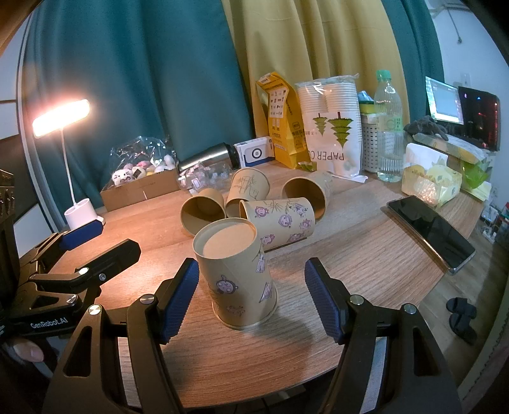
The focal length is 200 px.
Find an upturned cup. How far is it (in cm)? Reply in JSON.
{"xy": [235, 277], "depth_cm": 13.6}
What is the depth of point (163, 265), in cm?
25.4
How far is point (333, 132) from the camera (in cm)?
36.4
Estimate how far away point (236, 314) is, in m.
0.151
